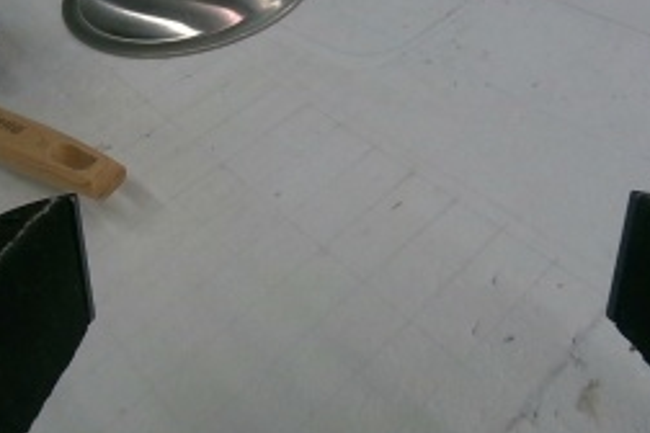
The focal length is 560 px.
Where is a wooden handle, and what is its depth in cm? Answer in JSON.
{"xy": [9, 137], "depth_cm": 21.5}
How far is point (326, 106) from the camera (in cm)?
24.0
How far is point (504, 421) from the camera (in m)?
0.151
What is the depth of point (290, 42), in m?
0.273
